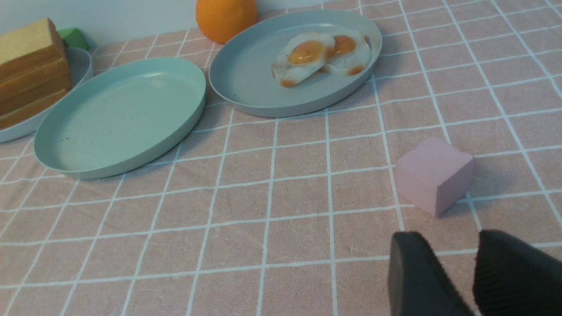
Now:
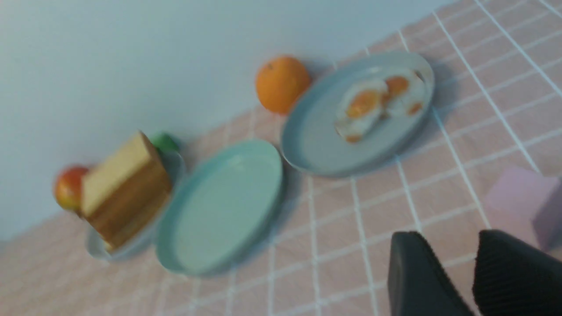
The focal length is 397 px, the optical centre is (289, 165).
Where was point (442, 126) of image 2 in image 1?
[376, 92]
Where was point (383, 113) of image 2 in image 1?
[324, 67]
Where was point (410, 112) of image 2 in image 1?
[350, 73]
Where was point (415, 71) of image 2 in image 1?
[365, 36]
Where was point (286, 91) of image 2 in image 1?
[230, 17]
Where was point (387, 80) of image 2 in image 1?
[336, 38]
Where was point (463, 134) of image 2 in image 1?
[394, 104]
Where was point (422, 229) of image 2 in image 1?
[333, 178]
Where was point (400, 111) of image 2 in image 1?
[340, 69]
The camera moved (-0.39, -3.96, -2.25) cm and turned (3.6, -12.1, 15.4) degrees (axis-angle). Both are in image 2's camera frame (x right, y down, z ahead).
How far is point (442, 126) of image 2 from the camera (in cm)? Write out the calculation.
Same point in image 1: (376, 92)
Lens distortion: small
With the camera's turn undone = (376, 92) rotated by (-3.6, 12.1, -15.4) degrees = (446, 80)
Shift in y = 80 - 126 = -46 px
Pixels from centre = 80 - 165 = -85 px
Depth = (focal length * move down - pixels from centre * move ahead) / shift = (397 * (-3.96) - (-85) * (-2.25)) / (-46) = (-1572.12 - 191.25) / (-46) = -1763.37 / (-46) = 38.3 cm
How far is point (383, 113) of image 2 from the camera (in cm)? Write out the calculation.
Same point in image 1: (324, 67)
Lens distortion: small
With the camera's turn undone = (324, 67) rotated by (-3.6, 12.1, -15.4) degrees = (384, 73)
Shift in y = 73 - 113 = -40 px
Pixels from centre = 73 - 165 = -92 px
Depth = (focal length * move down - pixels from centre * move ahead) / shift = (397 * (-3.96) - (-92) * (-2.25)) / (-40) = (-1572.12 - 207) / (-40) = -1779.12 / (-40) = 44.5 cm
